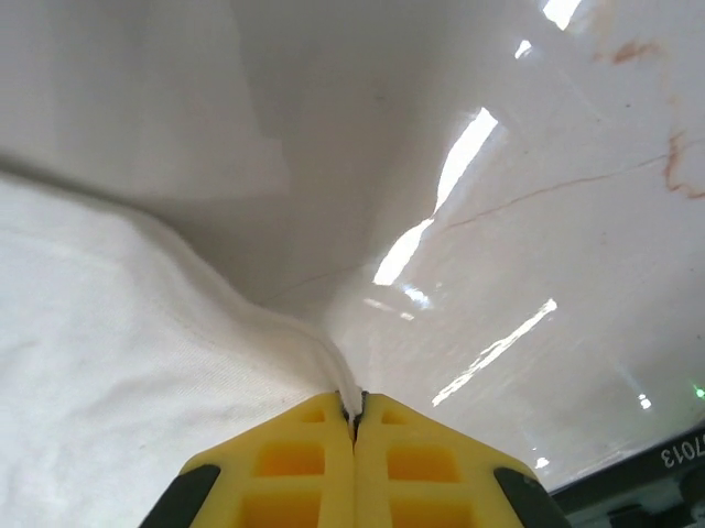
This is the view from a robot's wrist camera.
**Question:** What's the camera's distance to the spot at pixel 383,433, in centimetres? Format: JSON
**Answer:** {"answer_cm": 7.3}

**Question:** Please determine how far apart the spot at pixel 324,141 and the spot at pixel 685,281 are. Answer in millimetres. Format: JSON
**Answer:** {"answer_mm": 91}

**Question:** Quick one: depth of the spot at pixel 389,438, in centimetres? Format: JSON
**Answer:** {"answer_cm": 7.1}

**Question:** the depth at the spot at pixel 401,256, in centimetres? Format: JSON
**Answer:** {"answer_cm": 9.5}

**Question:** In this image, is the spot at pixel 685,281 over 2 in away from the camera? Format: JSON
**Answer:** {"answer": true}

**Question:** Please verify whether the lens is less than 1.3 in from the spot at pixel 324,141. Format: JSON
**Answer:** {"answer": false}

